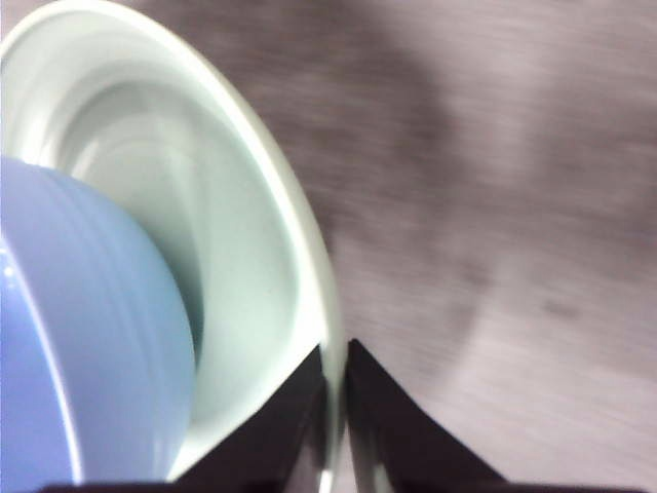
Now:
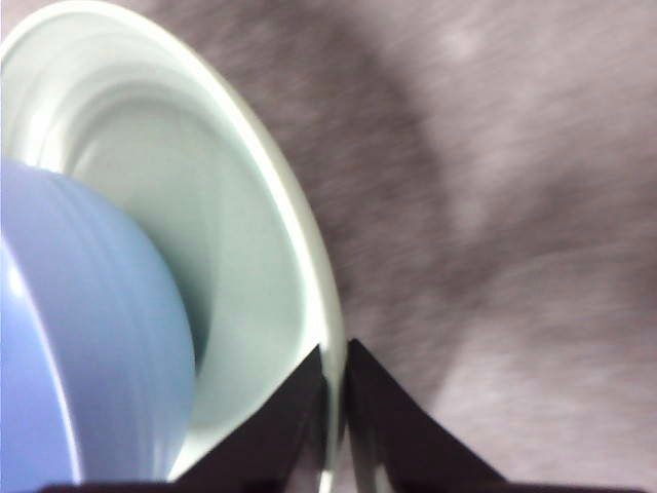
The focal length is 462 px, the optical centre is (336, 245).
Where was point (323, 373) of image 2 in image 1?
on the gripper
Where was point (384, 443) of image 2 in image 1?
on the gripper
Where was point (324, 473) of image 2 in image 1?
moved
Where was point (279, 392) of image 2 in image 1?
on the gripper
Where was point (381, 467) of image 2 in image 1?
on the gripper
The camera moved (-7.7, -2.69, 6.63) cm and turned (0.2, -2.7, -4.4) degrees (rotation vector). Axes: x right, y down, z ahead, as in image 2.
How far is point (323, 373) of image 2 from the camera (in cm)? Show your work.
Same point in image 1: it moves with the camera, so can't triangulate
Depth ~ 10.3 cm
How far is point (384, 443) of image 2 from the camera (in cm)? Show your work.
Same point in image 1: it moves with the camera, so can't triangulate
Depth ~ 7.5 cm
